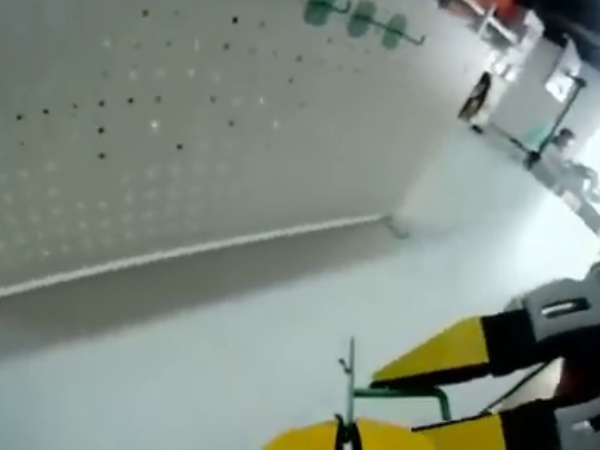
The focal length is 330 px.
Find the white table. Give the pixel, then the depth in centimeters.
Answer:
(121, 399), 24.8 centimeters

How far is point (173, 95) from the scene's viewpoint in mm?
263

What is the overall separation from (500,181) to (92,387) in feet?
4.553

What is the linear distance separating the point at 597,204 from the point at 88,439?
409.8cm

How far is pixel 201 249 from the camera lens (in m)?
0.420

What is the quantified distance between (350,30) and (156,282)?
0.351 meters

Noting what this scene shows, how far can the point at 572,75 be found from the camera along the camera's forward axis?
1.388 m

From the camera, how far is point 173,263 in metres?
0.392

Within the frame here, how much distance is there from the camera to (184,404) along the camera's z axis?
0.878ft

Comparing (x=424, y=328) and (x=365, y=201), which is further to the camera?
(x=365, y=201)

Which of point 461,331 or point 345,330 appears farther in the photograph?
point 345,330

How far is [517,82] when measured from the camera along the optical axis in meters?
3.829

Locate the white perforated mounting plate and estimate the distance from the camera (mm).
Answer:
[136, 105], 251 mm

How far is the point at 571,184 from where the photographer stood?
241.6 cm

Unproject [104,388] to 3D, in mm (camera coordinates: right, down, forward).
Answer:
(-197, 149, 250)

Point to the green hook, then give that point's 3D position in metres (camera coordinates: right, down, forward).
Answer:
(387, 393), at (0.034, 0.067, 0.115)

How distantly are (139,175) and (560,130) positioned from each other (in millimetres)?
5252

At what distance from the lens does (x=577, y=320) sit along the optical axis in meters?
0.096

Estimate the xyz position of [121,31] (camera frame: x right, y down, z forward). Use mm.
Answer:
(-143, -154, 197)

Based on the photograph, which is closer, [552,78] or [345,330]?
[345,330]
